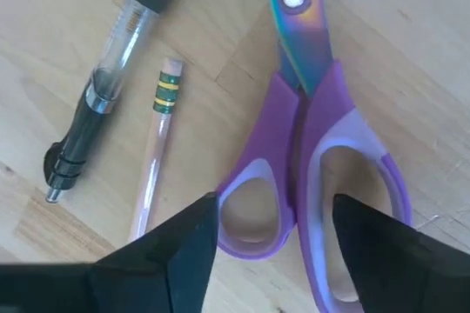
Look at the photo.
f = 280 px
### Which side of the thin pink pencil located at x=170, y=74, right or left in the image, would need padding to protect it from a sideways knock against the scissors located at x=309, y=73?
Right.

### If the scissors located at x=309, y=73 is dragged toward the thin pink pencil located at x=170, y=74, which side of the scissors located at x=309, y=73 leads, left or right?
Left.

